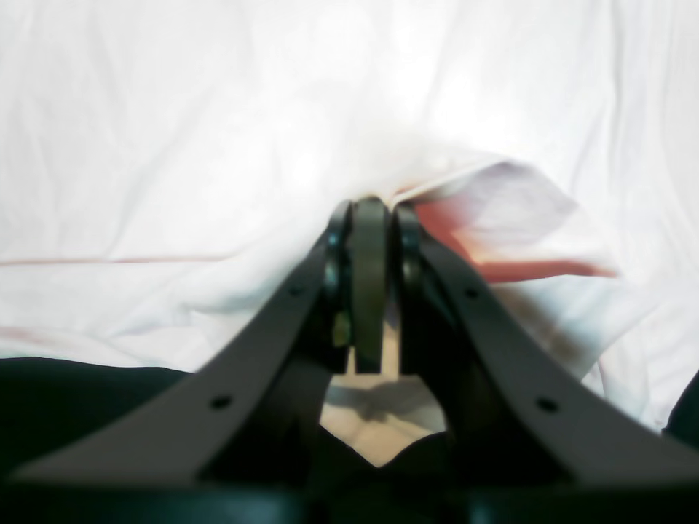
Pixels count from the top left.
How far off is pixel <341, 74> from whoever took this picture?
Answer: 19.7 centimeters
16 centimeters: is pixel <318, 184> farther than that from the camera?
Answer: yes
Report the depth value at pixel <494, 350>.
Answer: 6.8 centimeters
